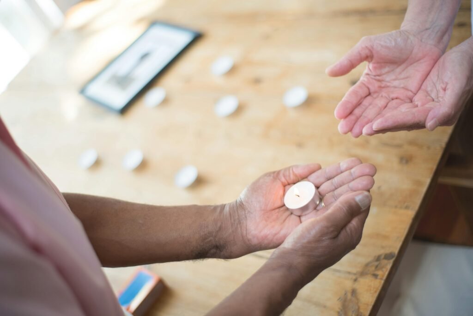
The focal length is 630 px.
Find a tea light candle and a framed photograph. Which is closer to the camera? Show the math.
Tea light candle: at (301, 198), depth ~ 69.2 cm
Framed photograph: at (138, 65), depth ~ 104.7 cm
Comparison: 69.2 < 104.7
Answer: tea light candle
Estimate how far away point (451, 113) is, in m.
0.670
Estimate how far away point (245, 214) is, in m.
0.731
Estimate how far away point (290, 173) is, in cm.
72.2
